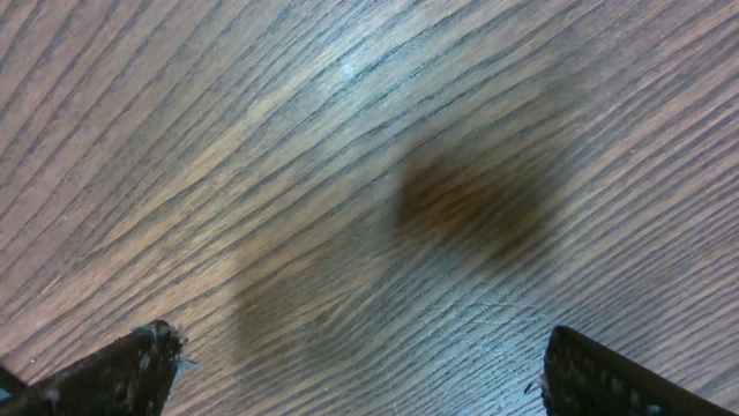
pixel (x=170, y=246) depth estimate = 0.143 m
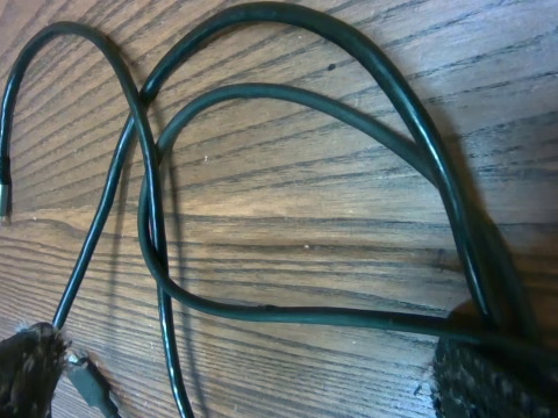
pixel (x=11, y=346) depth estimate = 0.074 m
